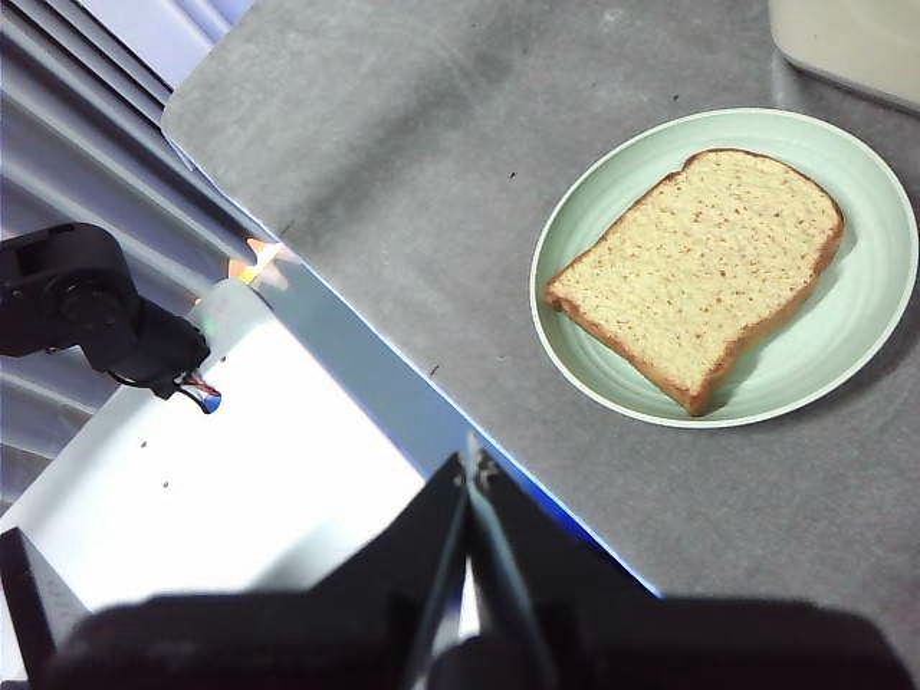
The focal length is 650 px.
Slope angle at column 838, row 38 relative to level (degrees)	84 deg
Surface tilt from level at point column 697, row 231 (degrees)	3 deg
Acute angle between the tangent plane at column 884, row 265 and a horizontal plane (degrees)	42 deg
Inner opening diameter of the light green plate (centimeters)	19.0 cm
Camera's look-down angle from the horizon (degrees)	54 deg
